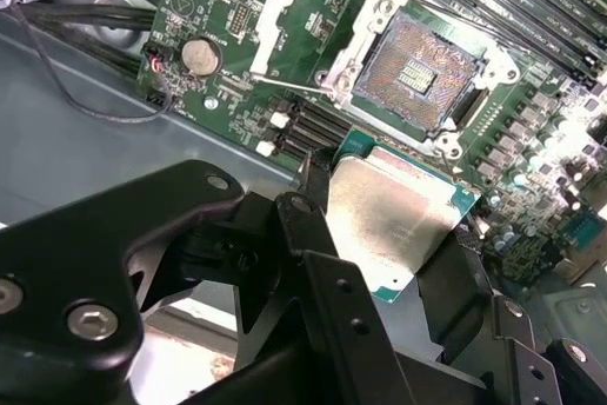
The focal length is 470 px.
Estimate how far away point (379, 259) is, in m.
0.157
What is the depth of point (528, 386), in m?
0.090
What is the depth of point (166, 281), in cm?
10.2
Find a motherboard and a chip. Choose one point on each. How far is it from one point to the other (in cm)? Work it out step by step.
Motherboard: pixel (532, 80), depth ≈ 27.1 cm
Chip: pixel (417, 77), depth ≈ 26.7 cm
Gap in the image plane ≈ 6.8 cm
Depth gap = 27.1 − 26.7 = 0.4 cm
Total distance = √(gap in the image plane² + depth gap²) = √(6.8² + 0.4²) = 6.8 cm
